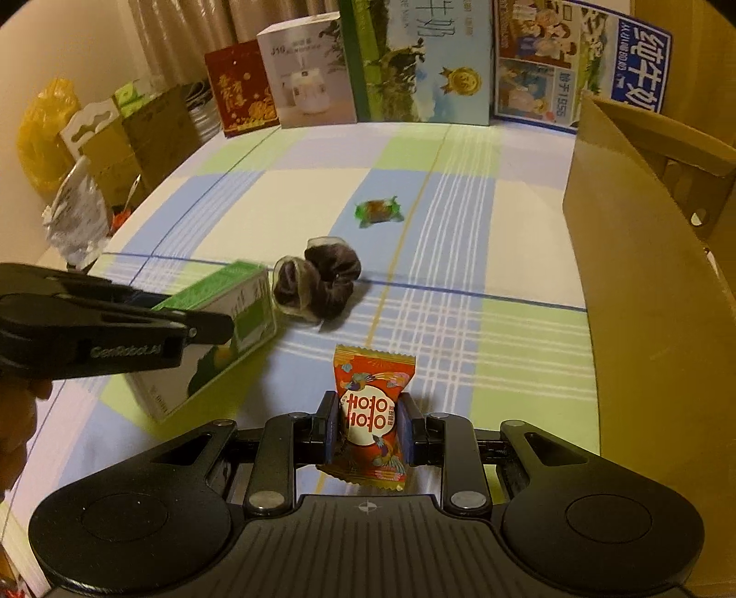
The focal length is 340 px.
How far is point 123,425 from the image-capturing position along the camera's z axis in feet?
0.721

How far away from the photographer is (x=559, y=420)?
186 millimetres

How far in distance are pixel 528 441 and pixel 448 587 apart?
2.16 inches

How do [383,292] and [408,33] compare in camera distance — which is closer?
[383,292]

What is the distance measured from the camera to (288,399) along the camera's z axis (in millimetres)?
222

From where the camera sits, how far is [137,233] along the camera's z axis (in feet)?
1.283

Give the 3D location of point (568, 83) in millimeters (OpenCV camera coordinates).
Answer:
(300, -346, 354)

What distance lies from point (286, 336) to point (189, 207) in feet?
0.931

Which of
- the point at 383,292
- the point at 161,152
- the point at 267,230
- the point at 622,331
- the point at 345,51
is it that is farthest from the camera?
the point at 161,152

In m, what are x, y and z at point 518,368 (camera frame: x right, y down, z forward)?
(0.102, 0.034, 0.213)

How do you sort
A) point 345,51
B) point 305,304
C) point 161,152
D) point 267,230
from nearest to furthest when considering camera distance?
point 305,304
point 267,230
point 345,51
point 161,152

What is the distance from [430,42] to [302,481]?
51.5 centimetres

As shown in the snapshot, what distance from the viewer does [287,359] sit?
0.793 feet

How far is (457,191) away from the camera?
0.338 m

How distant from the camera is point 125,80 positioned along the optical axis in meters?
1.185

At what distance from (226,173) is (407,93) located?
0.955 feet

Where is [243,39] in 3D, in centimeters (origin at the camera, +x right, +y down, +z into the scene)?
(-53.6, -121.3, 106.3)

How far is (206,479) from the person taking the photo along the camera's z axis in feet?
0.201

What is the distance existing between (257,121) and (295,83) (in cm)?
11.4

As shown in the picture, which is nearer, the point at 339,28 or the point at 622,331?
the point at 622,331

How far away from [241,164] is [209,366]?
1.209 ft

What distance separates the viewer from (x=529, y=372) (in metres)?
0.210

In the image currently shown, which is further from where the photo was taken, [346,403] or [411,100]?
[411,100]
